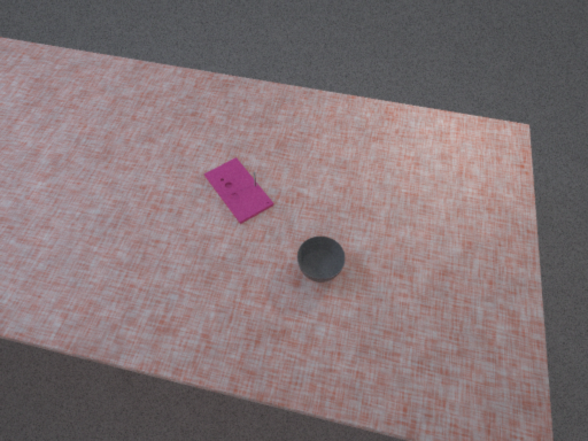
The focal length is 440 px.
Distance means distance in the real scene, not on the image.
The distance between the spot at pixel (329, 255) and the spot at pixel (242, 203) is 286 mm.
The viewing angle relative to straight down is 33°.
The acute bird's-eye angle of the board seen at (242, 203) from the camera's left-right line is 55°.
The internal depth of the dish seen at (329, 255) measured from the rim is 49 mm.
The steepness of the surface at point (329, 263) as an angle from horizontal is 0°.
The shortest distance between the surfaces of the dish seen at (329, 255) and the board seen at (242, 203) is 171 mm.
